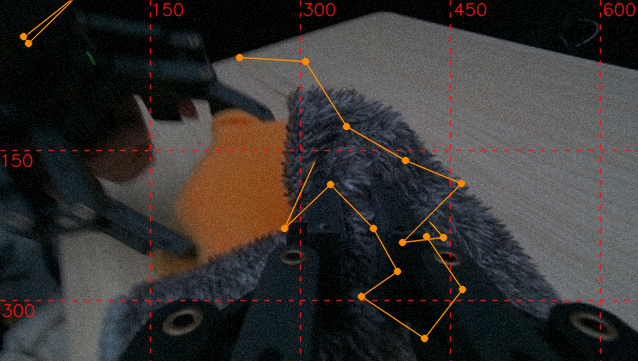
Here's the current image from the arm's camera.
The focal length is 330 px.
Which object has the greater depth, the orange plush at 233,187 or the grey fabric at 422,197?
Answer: the orange plush
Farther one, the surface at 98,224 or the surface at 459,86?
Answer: the surface at 459,86
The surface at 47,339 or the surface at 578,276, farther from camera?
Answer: the surface at 47,339
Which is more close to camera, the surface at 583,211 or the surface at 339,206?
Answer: the surface at 339,206
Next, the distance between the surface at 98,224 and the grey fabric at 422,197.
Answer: 12.8 cm
